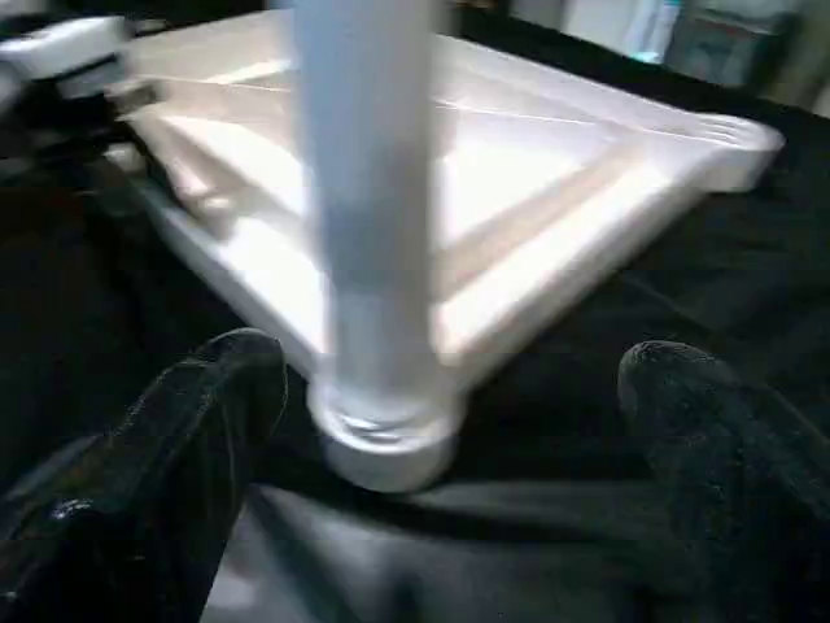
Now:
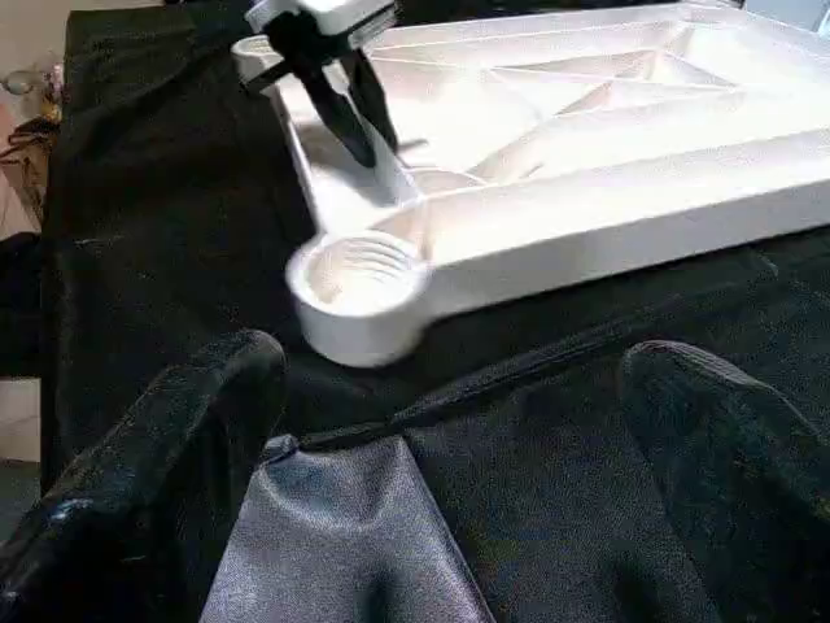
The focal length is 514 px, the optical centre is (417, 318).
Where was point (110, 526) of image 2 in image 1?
on the gripper
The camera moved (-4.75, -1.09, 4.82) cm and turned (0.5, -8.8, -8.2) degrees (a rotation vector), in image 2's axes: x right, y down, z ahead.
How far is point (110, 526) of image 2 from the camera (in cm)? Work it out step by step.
Same point in image 1: it moves with the camera, so can't triangulate
Depth by eye ≈ 5.4 cm
